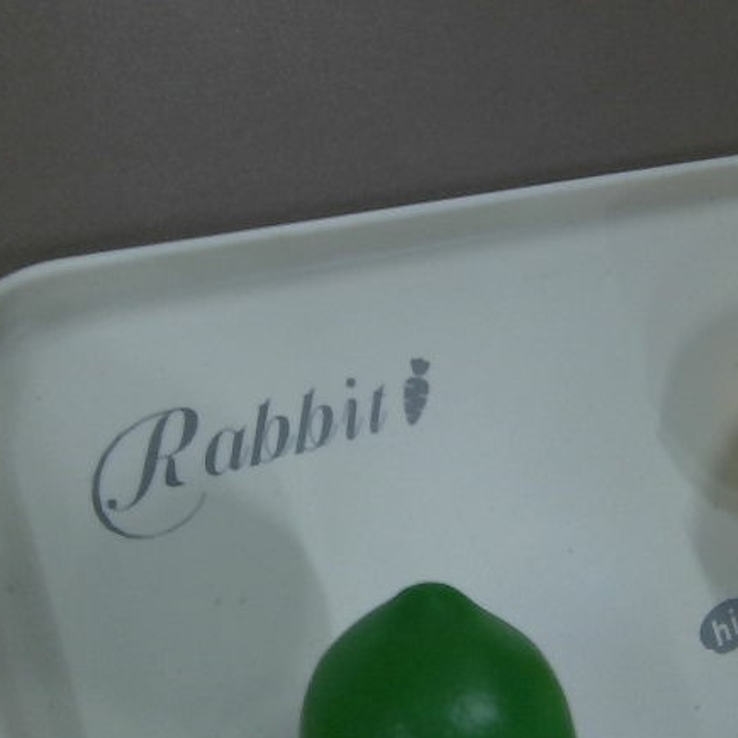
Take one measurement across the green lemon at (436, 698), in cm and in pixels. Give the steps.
Real size ≈ 4.7 cm
Opposite edges: (306, 698), (565, 698)
Apparent size = 565 - 306 = 259 px
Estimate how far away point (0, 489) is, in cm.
16.7
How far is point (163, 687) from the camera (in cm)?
18.1
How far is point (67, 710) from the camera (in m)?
0.17
